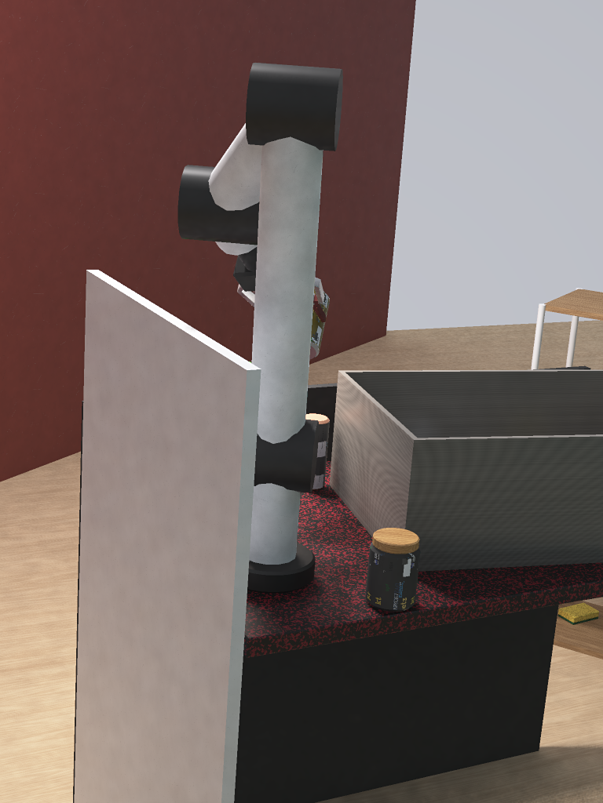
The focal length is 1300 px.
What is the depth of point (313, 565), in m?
1.986
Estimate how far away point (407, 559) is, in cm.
188.9
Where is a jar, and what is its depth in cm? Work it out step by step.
Position in the image: (392, 569)
Edge pixels: (388, 611), (397, 527)
Size in pixels = √((397 − 388)² + (611 − 527)²) = 84 px
Real size ≈ 12.3 cm
Depth = focal length × real size / size in pixels = 1300 × 12.3 / 84 = 190.4 cm
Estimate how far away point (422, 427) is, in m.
2.432
